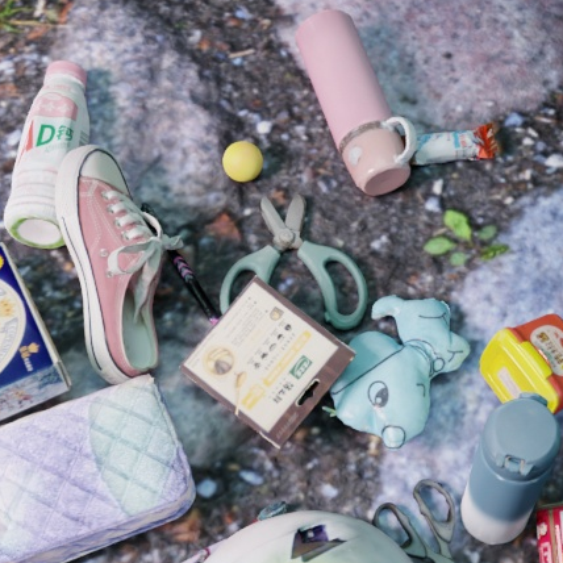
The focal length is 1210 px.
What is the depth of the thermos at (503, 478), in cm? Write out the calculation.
Edges: (537, 397), (481, 542)
Real size across the line of sight: about 13.1 cm
Size in the image = sqrt((537 - 481)^2 + (542 - 397)^2) = 155 px
Distance = focal length * real size / size in the image = 1210 * 13.1 / 155 = 102.3 cm
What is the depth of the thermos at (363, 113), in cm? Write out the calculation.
Edges: (309, 16), (400, 187)
Real size across the line of sight: about 19.9 cm
Size in the image = sqrt((400 - 309)^2 + (187 - 16)^2) = 194 px
Distance = focal length * real size / size in the image = 1210 * 19.9 / 194 = 124.1 cm
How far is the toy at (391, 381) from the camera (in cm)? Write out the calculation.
Edges: (438, 299), (357, 431)
Real size across the line of sight: about 14.6 cm
Size in the image = sqrt((438 - 357)^2 + (431 - 299)^2) = 155 px
Distance = focal length * real size / size in the image = 1210 * 14.6 / 155 = 114.0 cm
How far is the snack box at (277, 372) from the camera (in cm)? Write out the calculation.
Edges: (218, 321), (319, 403)
Real size across the line of sight: about 12.0 cm
Size in the image = sqrt((319 - 218)^2 + (403 - 321)^2) = 130 px
Distance = focal length * real size / size in the image = 1210 * 12.0 / 130 = 111.7 cm
